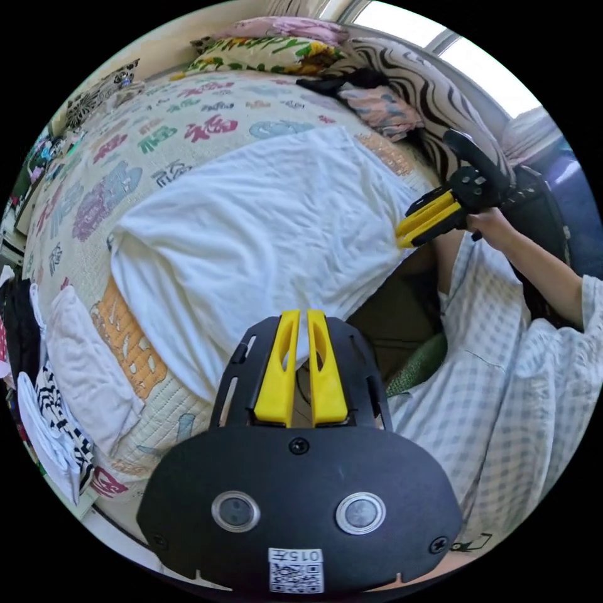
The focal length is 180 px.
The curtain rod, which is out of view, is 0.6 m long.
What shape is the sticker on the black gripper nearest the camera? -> The sticker is roughly rectangular.
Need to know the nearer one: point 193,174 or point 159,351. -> point 159,351
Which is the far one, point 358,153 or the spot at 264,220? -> point 358,153
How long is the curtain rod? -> 0.6 m
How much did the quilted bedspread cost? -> The photo can't tell.
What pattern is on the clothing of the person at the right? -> A checked pattern.
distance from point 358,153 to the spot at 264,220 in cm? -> 26.6
